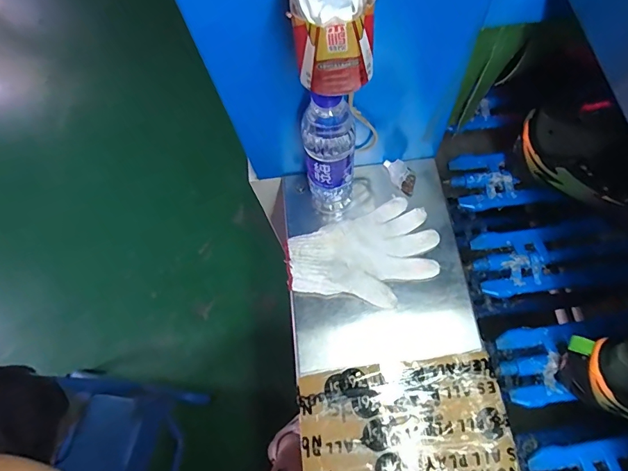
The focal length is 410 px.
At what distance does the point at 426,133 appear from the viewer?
1.835 feet

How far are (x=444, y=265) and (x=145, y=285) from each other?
1.059 m

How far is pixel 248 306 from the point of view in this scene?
4.364 ft

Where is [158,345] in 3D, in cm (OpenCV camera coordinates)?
(-46.9, 33.0, 131.3)

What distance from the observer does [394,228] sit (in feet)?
1.897

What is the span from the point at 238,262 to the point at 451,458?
3.144ft

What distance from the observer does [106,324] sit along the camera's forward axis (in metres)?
1.348

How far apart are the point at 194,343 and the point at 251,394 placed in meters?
0.232

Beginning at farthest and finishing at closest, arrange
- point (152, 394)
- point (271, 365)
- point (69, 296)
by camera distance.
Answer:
point (69, 296) > point (271, 365) > point (152, 394)

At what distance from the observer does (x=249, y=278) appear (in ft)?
4.398

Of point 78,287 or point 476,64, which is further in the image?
point 78,287

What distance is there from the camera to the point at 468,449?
48.2 cm

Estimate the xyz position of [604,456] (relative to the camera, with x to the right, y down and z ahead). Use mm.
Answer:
(353, 267, 498)

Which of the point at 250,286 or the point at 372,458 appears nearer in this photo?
the point at 372,458

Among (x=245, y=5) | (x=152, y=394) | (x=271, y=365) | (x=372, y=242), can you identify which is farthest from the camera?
(x=271, y=365)

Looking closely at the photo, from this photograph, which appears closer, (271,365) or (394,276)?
(394,276)

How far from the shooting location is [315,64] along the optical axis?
32.9 cm

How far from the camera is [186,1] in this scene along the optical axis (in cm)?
36.8

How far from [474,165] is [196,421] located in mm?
1049

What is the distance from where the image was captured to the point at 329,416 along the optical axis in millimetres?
507

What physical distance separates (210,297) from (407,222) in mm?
907

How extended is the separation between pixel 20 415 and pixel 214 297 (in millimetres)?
638

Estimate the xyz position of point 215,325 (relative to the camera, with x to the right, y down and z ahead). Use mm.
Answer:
(-304, 276, 1329)
